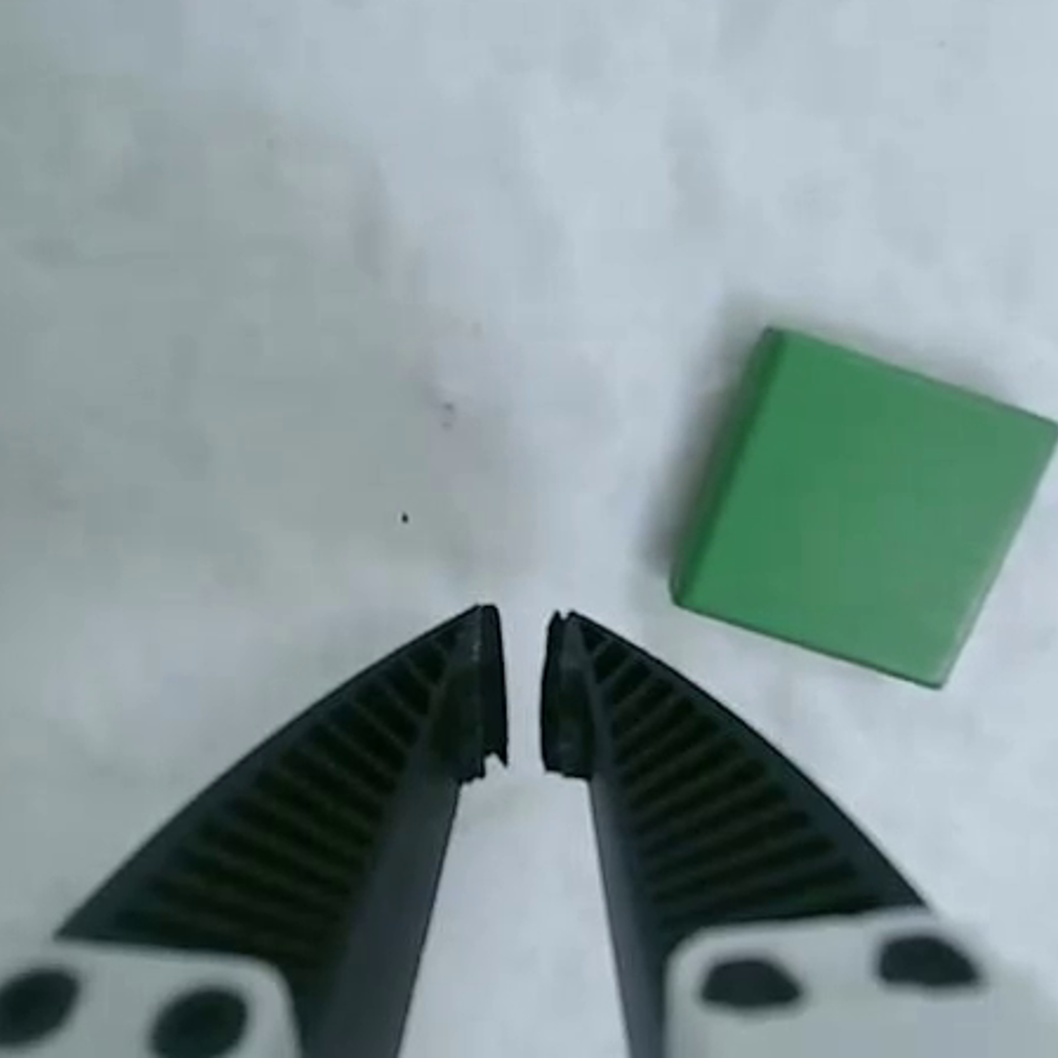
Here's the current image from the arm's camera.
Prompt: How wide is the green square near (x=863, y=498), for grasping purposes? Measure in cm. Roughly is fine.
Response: Close to 4 cm.

